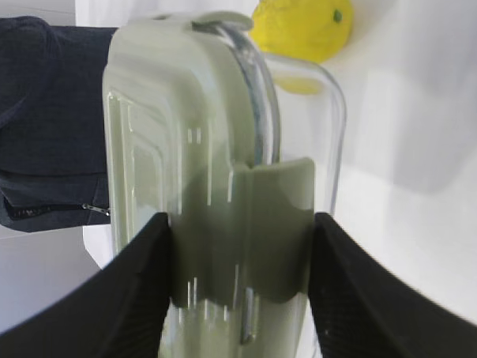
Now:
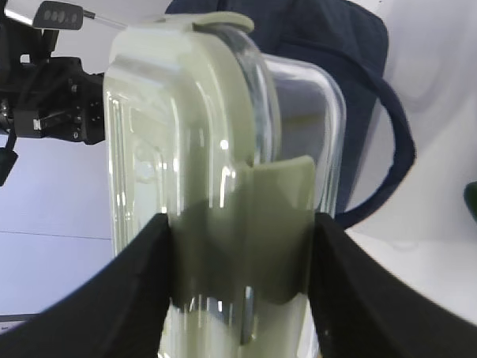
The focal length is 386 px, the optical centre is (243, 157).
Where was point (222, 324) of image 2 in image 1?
moved
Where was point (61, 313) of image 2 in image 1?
on the gripper
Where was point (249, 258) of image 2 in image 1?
moved
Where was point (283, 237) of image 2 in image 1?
moved
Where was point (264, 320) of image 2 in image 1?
moved
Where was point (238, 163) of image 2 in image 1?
moved
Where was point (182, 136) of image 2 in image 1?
moved
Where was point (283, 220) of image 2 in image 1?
moved
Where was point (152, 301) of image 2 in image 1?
on the gripper
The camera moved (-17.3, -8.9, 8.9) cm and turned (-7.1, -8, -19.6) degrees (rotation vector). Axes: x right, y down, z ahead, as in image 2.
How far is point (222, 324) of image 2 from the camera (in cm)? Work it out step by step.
In image 1: it moved, so can't triangulate
Estimated depth ≈ 10.4 cm
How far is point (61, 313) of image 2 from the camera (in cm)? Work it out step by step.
In image 1: it moves with the camera, so can't triangulate
Estimated depth ≈ 6.9 cm
